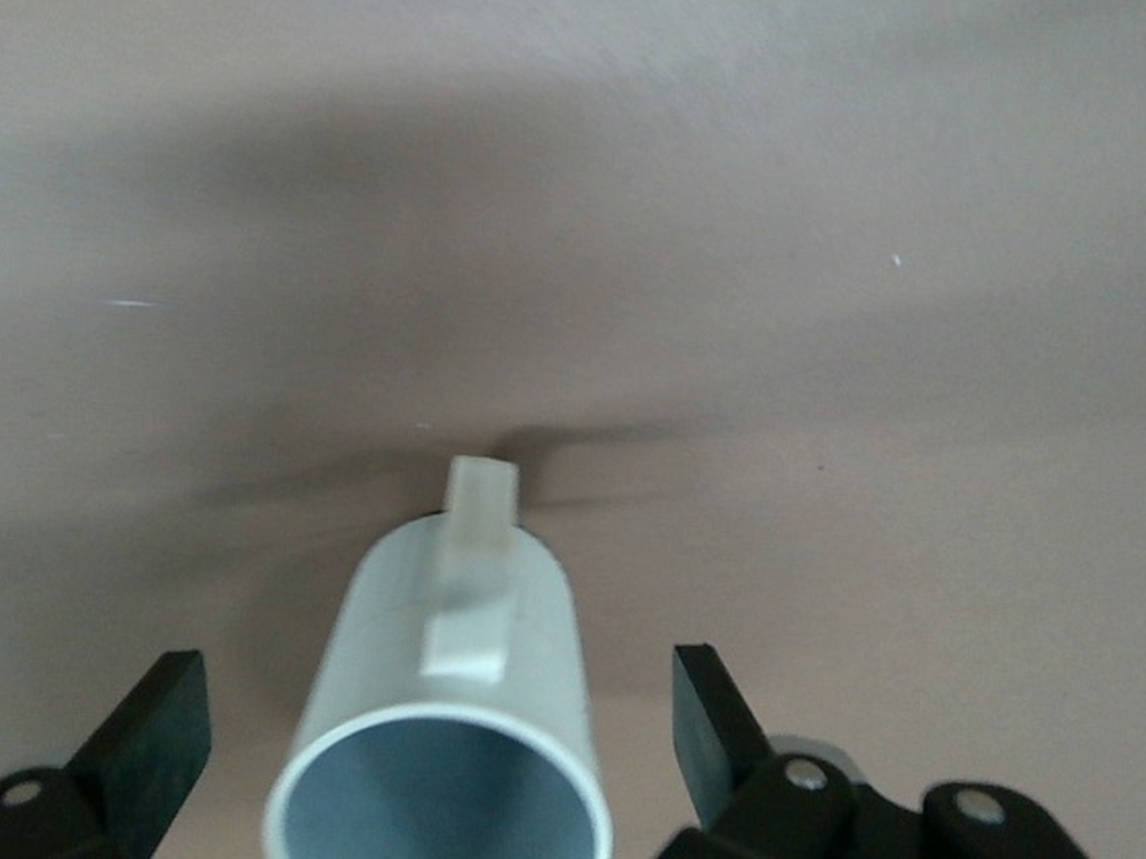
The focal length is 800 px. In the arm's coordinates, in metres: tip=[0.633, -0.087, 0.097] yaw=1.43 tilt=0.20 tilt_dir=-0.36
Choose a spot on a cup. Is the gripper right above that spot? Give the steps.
Cup: pixel (482, 765)
Spot straight below the gripper: (459, 547)
Error right in the picture ≈ 0.004 m
Error up in the picture ≈ -0.090 m
Picture right, in the arm's axes = (cos(yaw), sin(yaw)) = (cos(1.43), sin(1.43)) = (0.140, 0.990)
Picture up, in the arm's axes = (-sin(yaw), cos(yaw)) = (-0.990, 0.140)
Move = error right * picture right + error up * picture up = 0.004 * (0.140, 0.990) + (-0.090) * (-0.990, 0.140) = (0.090, -0.009) m
Target = tip + move = (0.633, -0.087) + (0.090, -0.009) = (0.723, -0.096) m
Distance to move = sqrt(0.090^2 + (-0.009)^2) = 0.090 m
Lined up (within 0.02 m)? 0.090 >= 0.02, so no
